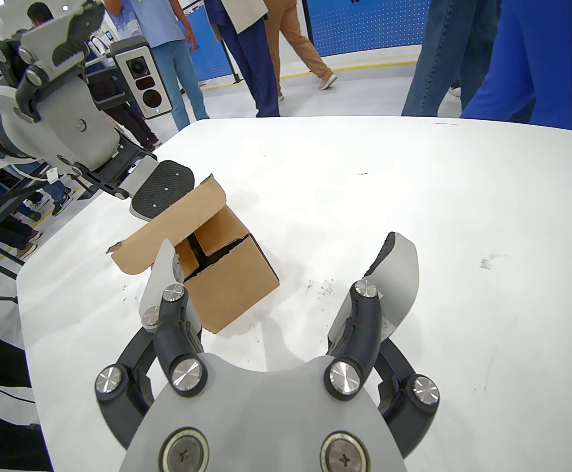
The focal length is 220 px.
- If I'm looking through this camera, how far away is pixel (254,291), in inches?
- Its depth is about 7.8 inches.
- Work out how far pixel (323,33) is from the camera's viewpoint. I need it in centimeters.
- Somewhere near 221.2 centimeters.
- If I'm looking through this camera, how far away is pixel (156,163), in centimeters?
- About 18.5 centimeters.
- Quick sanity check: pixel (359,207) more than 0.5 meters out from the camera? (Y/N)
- N.
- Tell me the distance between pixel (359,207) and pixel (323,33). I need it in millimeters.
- I get 2905 millimeters.
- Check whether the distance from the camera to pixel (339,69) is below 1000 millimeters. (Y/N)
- N.
